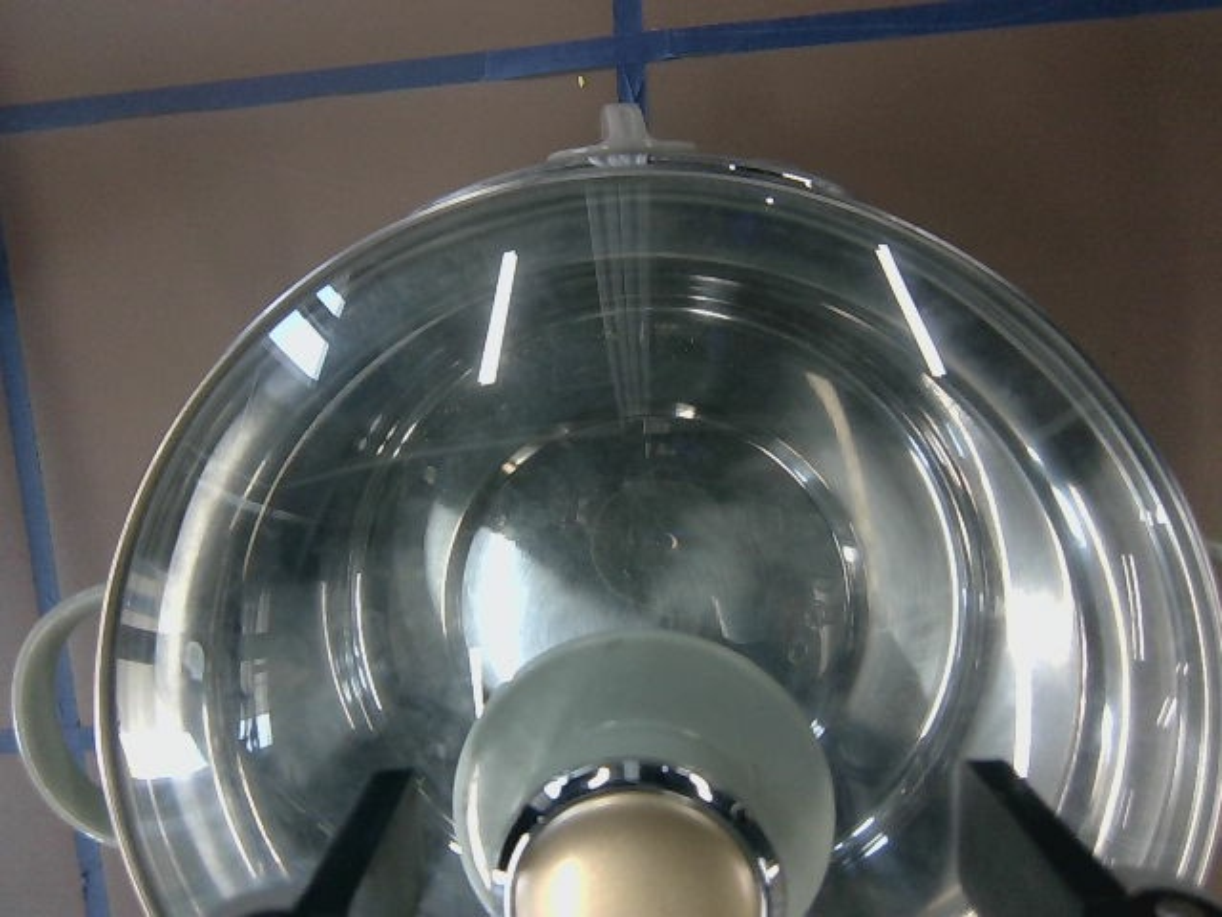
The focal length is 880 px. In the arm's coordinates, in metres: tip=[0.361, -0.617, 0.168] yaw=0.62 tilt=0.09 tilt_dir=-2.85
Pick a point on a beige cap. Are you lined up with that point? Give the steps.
Beige cap: at (638, 864)
Going straight down, the gripper lands at: (682, 784)
Error right in the image ≈ -0.006 m
Error up in the image ≈ 0.002 m
Image right, in the arm's axes = (cos(yaw), sin(yaw)) = (cos(0.62), sin(0.62)) = (0.814, 0.581)
Image up, in the arm's axes = (-sin(yaw), cos(yaw)) = (-0.581, 0.814)
Move = error right × image right + error up × image up = -0.006 × (0.814, 0.581) + 0.002 × (-0.581, 0.814) = (-0.006, -0.002) m
Target = tip + move = (0.361, -0.617) + (-0.006, -0.002) = (0.355, -0.619) m
Length of the move = √((-0.006)² + (-0.002)²) = 0.006 m
Lined up (within 0.02 m)? 0.006 < 0.02, so yes
